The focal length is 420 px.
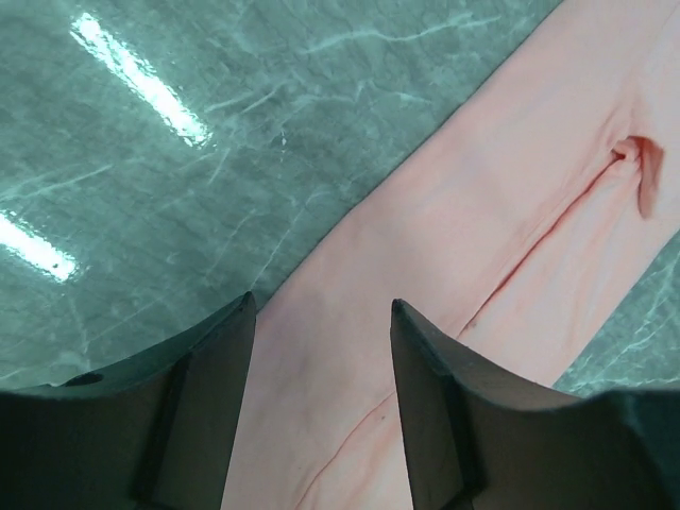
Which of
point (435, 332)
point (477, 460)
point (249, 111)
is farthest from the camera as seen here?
point (249, 111)

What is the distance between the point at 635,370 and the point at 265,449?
1.164 feet

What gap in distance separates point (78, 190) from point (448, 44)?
0.209 m

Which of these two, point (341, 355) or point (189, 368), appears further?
point (341, 355)

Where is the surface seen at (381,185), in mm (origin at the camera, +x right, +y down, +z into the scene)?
(25, -41, 238)

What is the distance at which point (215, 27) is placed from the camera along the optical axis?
0.188 meters

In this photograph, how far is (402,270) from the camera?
0.835ft

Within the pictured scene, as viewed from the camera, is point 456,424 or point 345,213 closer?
point 456,424

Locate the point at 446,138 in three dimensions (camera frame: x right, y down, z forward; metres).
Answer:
(0.065, -0.072, 0.250)

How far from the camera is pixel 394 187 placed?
24.1 cm

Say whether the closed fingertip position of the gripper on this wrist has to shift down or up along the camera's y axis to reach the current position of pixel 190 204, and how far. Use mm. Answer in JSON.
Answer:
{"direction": "up", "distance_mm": 43}

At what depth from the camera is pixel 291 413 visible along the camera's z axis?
241mm

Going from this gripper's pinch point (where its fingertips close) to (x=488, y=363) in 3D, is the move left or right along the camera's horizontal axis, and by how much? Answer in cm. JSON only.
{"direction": "right", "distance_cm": 3.8}

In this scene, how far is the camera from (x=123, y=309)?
0.193 m

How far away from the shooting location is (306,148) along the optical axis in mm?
216

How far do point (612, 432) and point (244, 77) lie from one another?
0.663ft

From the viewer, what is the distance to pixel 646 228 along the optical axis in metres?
0.352

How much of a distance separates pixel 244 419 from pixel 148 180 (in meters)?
0.136

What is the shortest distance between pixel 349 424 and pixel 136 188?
18.2 cm

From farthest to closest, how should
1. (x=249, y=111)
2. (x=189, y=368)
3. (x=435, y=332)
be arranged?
(x=249, y=111)
(x=435, y=332)
(x=189, y=368)

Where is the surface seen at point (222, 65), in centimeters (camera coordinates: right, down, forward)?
(-5.4, -8.9, 19.2)

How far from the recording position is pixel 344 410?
0.256 metres

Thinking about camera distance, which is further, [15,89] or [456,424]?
[15,89]

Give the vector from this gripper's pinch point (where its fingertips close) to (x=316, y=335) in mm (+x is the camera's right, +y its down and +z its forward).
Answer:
(-7, 27, 89)

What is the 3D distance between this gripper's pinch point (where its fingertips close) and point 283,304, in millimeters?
81

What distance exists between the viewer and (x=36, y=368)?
18.3 cm

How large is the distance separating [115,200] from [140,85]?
51 millimetres
